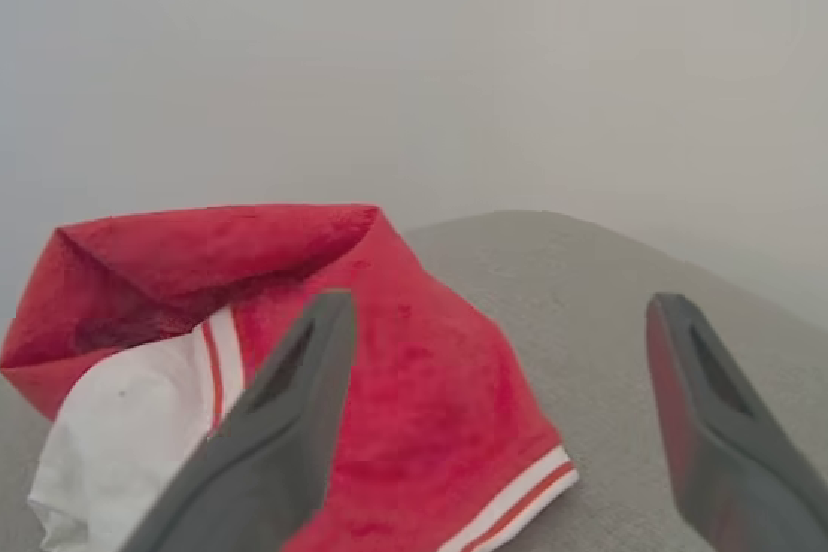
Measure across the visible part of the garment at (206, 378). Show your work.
Real size ≈ 22.7 cm
Edges: (7, 334), (569, 460)
Size in the image = sqrt((569 - 7)^2 + (460 - 334)^2) = 576 px
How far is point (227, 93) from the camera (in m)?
0.83
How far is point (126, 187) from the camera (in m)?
0.81
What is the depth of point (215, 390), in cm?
29.6
